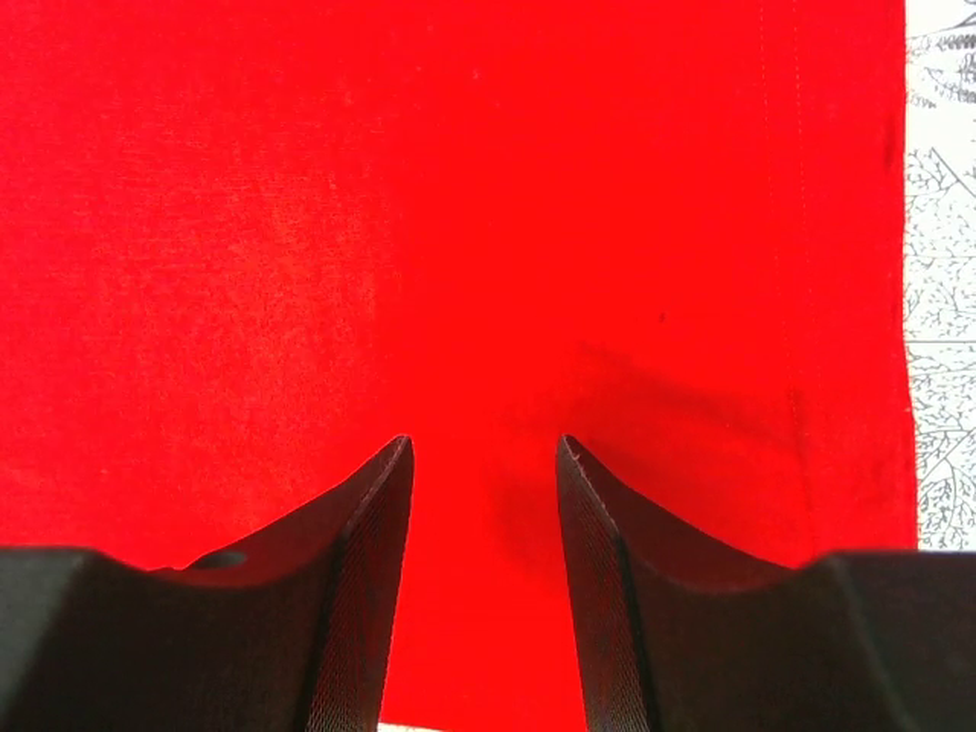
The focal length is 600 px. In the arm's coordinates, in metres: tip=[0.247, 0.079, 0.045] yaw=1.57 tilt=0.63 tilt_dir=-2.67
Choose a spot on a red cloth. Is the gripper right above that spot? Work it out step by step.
Red cloth: pixel (307, 232)
Going straight down, the gripper lands at: (518, 404)
Gap right in the image ≈ -0.066 m
Gap up in the image ≈ 0.048 m
Image right, in the arm's axes = (cos(yaw), sin(yaw)) = (cos(1.57), sin(1.57)) = (0.001, 1.000)
Image up, in the arm's axes = (-sin(yaw), cos(yaw)) = (-1.000, 0.001)
Move = gap right · image right + gap up · image up = -0.066 · (0.001, 1.000) + 0.048 · (-1.000, 0.001) = (-0.048, -0.066) m
Goal = tip + move = (0.247, 0.079) + (-0.048, -0.066) = (0.199, 0.013) m
Distance to move = √((-0.048)² + (-0.066)²) = 0.082 m
Lined up (within 0.02 m)? 0.082 ≥ 0.02, so no
